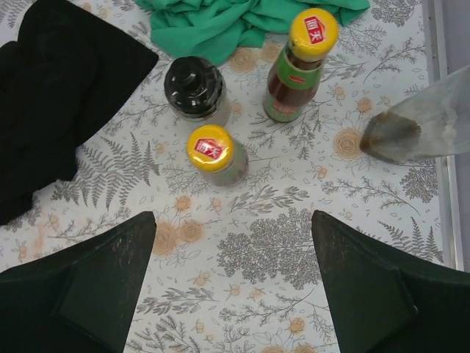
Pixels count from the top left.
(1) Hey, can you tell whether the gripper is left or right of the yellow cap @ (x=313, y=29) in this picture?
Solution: left
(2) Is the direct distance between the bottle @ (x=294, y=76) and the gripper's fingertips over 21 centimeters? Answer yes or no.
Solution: no
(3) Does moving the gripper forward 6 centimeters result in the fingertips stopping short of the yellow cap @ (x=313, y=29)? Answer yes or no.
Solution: yes
